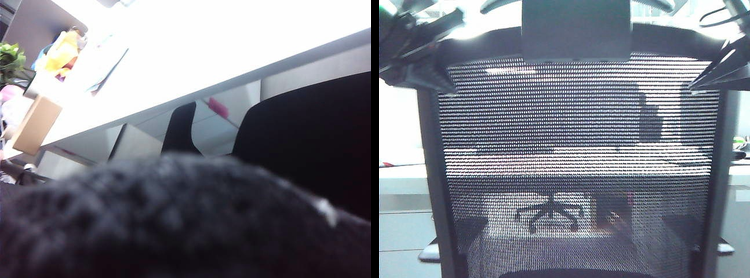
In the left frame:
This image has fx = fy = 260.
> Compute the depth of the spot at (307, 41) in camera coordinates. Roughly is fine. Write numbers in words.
thirty-three centimetres
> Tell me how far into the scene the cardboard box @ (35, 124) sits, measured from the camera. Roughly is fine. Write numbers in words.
one hundred twenty-two centimetres
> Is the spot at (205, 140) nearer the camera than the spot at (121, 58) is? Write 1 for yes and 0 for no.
0
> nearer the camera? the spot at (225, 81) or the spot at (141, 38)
the spot at (225, 81)
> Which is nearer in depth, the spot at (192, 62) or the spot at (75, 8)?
the spot at (192, 62)
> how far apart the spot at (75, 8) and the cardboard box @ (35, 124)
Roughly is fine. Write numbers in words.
eighty-five centimetres
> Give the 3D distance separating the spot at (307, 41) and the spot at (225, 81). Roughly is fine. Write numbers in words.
thirteen centimetres
